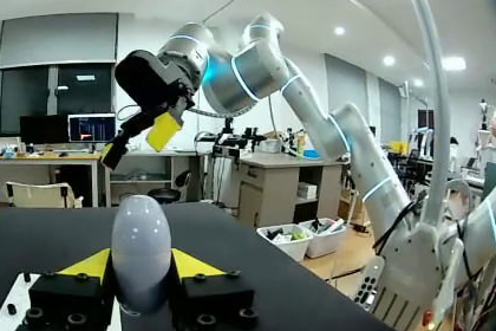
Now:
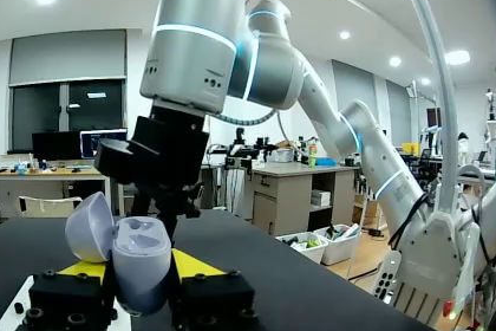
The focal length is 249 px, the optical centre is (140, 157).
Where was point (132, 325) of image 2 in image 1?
[122, 323]
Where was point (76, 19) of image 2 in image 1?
[67, 2]
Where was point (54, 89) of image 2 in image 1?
[43, 71]
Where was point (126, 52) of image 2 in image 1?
[117, 36]
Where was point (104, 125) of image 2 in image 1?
[92, 109]
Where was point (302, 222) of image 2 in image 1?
[288, 214]
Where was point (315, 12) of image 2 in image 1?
[311, 6]
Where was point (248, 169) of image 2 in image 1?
[236, 158]
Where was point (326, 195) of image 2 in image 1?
[312, 188]
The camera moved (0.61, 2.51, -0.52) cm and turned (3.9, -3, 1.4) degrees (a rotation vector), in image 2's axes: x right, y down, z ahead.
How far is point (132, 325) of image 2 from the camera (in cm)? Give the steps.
In image 1: (122, 323)
Lens distortion: too large to triangulate
Estimated depth ≈ 24.5 cm
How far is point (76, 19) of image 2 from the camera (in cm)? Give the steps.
In image 1: (67, 2)
Lens distortion: too large to triangulate
Estimated depth ≈ 258.6 cm
